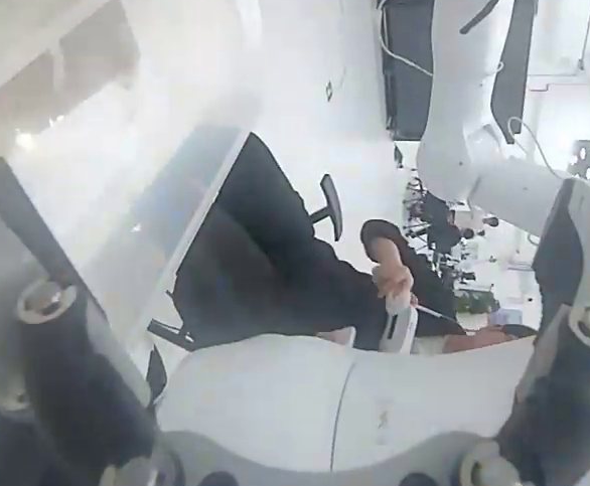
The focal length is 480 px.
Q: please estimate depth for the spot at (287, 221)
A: approx. 126.9 centimetres
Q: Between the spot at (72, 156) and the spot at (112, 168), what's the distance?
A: approx. 4.8 centimetres
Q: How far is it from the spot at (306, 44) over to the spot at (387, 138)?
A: approx. 277.8 centimetres
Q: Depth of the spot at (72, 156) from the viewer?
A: approx. 39.2 centimetres
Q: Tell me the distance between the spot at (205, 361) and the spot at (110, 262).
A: approx. 15.7 centimetres
